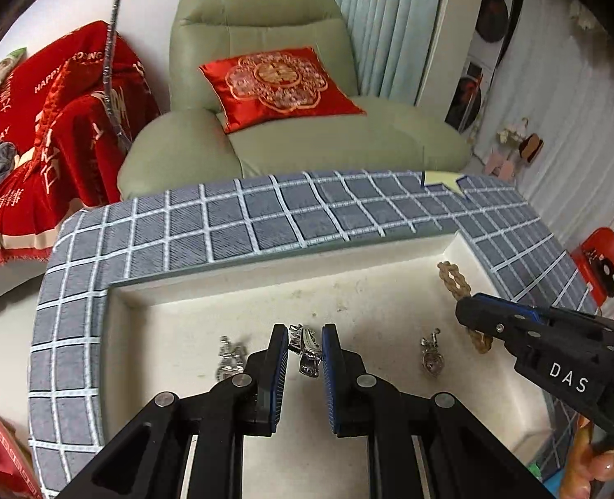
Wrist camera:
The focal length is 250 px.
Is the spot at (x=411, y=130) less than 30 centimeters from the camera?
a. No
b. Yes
a
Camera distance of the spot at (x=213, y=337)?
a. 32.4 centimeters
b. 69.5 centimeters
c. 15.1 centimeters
c
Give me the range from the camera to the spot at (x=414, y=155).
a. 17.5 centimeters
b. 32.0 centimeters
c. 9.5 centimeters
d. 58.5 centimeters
d
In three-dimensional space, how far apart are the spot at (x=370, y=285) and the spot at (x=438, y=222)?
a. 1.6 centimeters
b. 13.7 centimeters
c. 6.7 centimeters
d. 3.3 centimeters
b
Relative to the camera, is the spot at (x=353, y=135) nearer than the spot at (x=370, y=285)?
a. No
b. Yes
a
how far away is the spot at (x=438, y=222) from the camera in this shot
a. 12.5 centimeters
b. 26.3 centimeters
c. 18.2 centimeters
b
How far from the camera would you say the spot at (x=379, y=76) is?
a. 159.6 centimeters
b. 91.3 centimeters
b
